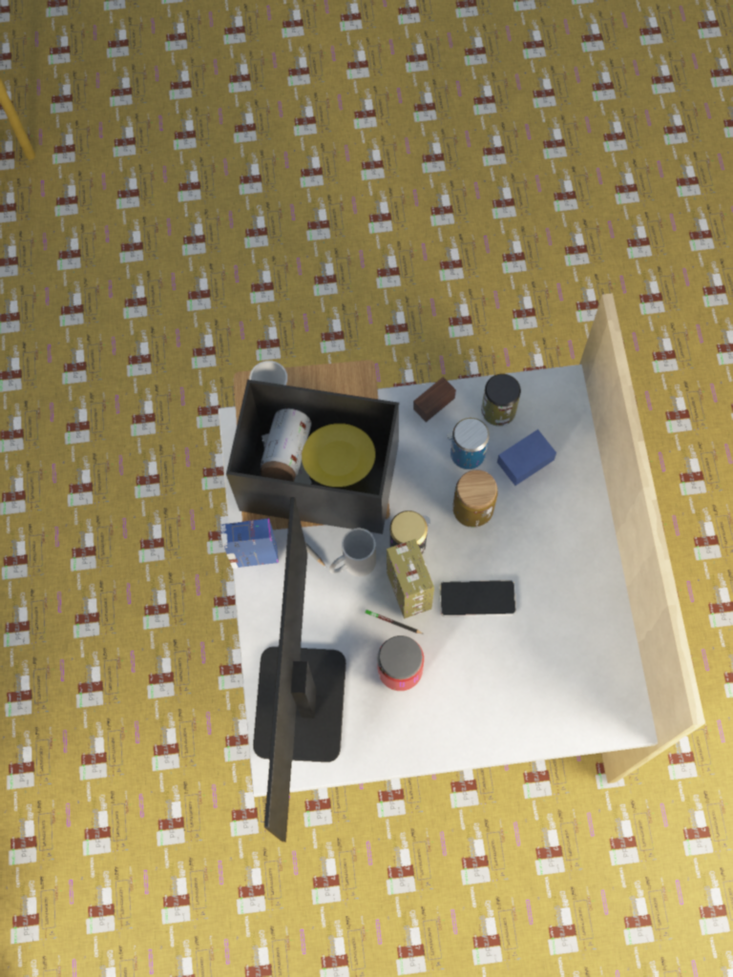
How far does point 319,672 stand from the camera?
7.962ft

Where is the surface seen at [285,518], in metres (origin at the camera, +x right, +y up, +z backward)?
(-0.166, -0.062, -2.544)

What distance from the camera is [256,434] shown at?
2.576 metres

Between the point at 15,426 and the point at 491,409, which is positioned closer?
the point at 491,409

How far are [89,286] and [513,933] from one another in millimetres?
2014

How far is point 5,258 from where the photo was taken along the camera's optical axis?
11.350 ft

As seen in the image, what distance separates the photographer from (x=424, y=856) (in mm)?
2897

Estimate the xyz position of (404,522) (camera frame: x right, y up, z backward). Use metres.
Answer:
(0.074, -0.066, -2.422)

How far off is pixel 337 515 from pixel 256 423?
10.58 inches

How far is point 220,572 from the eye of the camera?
3139 millimetres

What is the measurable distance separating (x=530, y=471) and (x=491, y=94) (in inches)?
61.01

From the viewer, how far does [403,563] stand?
233.2 centimetres

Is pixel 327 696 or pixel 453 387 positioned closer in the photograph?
pixel 327 696

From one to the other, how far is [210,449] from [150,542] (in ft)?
0.956

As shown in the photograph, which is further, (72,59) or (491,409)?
(72,59)

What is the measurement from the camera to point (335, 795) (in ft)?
9.671

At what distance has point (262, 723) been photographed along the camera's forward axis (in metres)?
2.395
